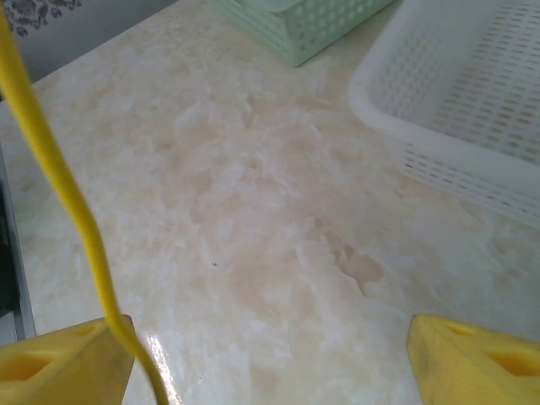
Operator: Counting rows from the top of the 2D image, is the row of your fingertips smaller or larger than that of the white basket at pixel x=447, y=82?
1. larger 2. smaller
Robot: 1
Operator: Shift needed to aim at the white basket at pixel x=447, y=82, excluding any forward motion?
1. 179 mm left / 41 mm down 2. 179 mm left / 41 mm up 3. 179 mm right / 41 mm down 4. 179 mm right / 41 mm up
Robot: 4
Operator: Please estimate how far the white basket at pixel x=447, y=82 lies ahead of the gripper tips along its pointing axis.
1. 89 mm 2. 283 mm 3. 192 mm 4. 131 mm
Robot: 2
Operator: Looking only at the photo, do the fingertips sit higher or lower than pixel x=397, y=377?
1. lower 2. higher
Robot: 2
